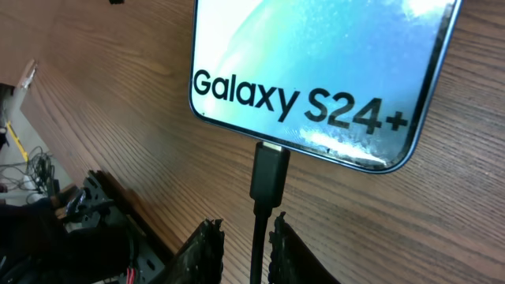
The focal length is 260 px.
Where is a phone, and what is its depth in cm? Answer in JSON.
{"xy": [316, 70], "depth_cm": 6.6}
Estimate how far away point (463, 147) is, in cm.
20.2
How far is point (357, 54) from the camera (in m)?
0.06
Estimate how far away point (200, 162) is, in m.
0.33
